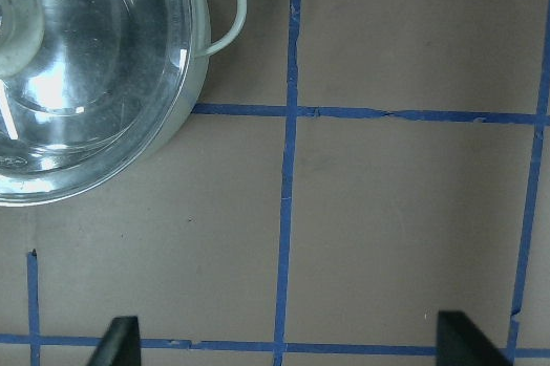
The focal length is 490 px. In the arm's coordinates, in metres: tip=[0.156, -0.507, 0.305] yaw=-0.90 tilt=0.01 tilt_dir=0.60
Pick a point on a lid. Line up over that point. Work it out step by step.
Lid: at (51, 1)
Where the gripper would land: (262, 182)
Offset right in the image ≈ -0.169 m
Offset up in the image ≈ 0.161 m
Image right, in the arm's axes = (cos(yaw), sin(yaw)) = (cos(-0.90), sin(-0.90)) = (0.622, -0.783)
Image up, in the arm's axes = (-sin(yaw), cos(yaw)) = (0.783, 0.622)
Move = offset right × image right + offset up × image up = -0.169 × (0.622, -0.783) + 0.161 × (0.783, 0.622) = (0.021, 0.232) m
Target = tip + move = (0.156, -0.507) + (0.021, 0.232) = (0.177, -0.275) m
Length of the move = √(0.021² + 0.232²) = 0.233 m
Lined up to begin with (within 0.02 m)? 0.233 ≥ 0.02, so no
